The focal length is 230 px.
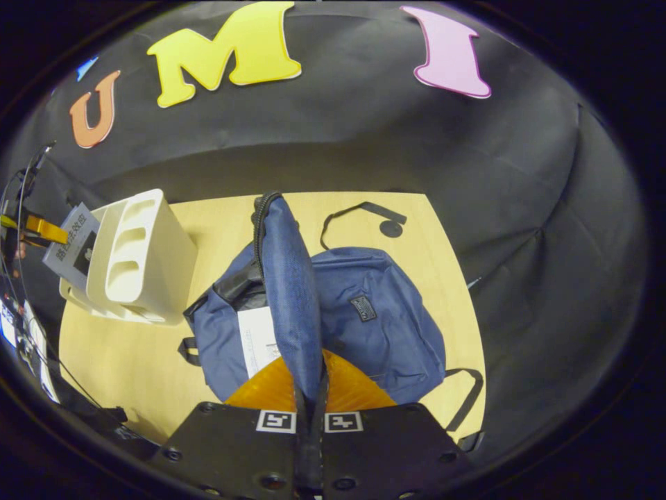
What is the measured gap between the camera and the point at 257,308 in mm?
360

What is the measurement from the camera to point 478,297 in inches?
32.23

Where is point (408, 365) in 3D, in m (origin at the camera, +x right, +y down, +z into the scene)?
(0.122, 0.193, 0.292)

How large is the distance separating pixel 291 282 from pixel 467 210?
2.166 ft

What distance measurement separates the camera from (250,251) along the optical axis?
46.4cm

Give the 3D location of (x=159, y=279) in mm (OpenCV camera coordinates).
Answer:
(-299, 51, 312)

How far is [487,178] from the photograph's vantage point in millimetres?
494

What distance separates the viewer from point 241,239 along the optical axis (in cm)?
50.0

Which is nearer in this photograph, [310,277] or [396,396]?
[310,277]

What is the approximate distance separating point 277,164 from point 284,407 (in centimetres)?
53.4

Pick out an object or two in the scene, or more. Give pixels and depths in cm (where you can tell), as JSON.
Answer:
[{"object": "black strap", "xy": [387, 213], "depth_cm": 55.4}, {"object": "book", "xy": [73, 243]}, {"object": "bookshelf", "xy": [135, 256], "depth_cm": 27.9}, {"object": "blue schoolbag", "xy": [381, 319], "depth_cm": 35.1}, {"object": "white sheet", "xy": [257, 340], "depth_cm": 32.3}]

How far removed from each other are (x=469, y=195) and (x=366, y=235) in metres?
0.347

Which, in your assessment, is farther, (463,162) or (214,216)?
(214,216)

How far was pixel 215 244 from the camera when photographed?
19.41 inches

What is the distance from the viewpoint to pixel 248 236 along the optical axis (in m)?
0.506

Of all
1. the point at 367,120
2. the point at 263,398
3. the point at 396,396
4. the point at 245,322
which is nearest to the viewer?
the point at 263,398

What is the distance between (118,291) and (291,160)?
471mm

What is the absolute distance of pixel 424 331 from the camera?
331mm
